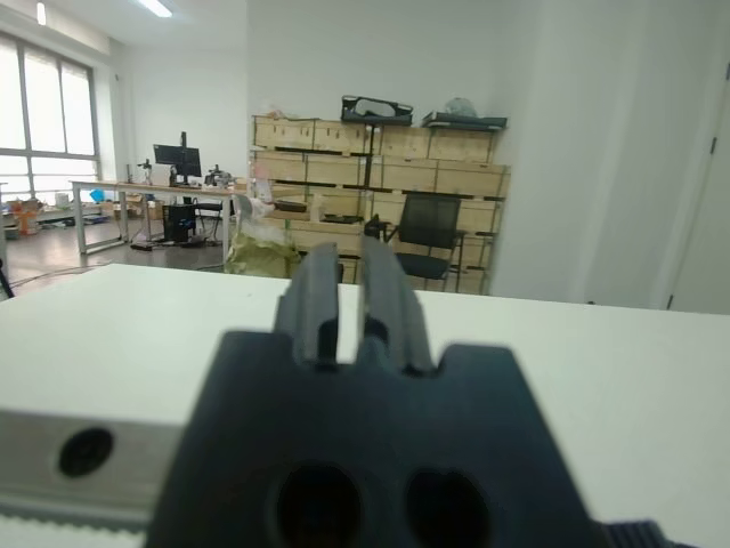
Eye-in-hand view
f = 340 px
Q1. If I'm looking through this camera, how far away is the spot at pixel x=374, y=190, in m? Format: JSON
A1. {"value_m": 2.60}

Q2. If I'm looking through this camera, how far away is the spot at pixel x=89, y=393, in m? Format: JSON
A2. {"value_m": 0.29}

Q3. If I'm looking through this camera, how far away is the spot at pixel x=587, y=298, in m? Format: JSON
A3. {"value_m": 2.20}

Q4. If I'm looking through this camera, how far away is the spot at pixel x=305, y=32, in m? Format: JSON
A4. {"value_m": 2.68}

Q5. If I'm looking through this camera, how far away is the spot at pixel x=189, y=107, in m? Format: JSON
A5. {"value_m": 3.80}

Q6. If I'm looking through this camera, how far away is the spot at pixel x=616, y=179, in m? Format: JSON
A6. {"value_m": 2.03}

